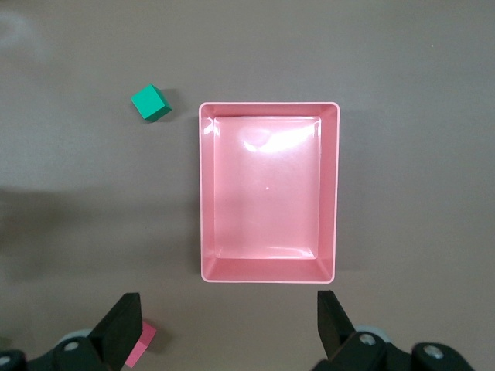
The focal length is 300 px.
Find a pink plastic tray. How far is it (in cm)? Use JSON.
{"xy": [328, 192], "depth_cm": 56.1}
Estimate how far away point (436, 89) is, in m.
0.590
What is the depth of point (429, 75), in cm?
58.8
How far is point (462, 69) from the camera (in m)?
0.585
